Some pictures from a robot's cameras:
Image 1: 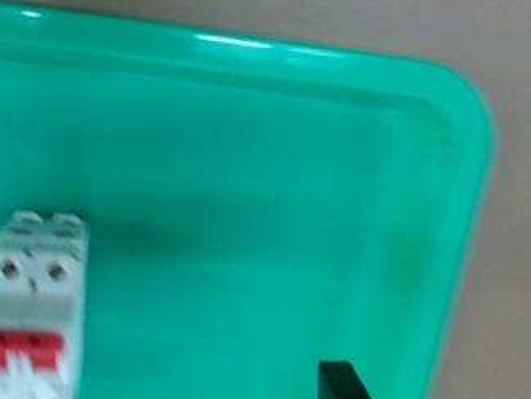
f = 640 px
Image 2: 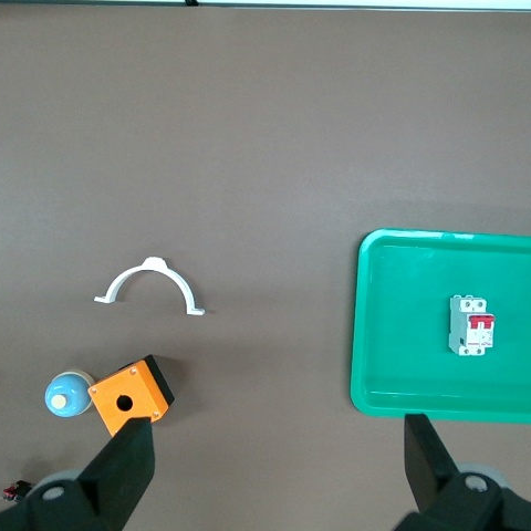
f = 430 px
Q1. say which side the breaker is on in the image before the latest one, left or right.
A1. Left.

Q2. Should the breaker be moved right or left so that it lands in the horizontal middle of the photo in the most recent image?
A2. Left.

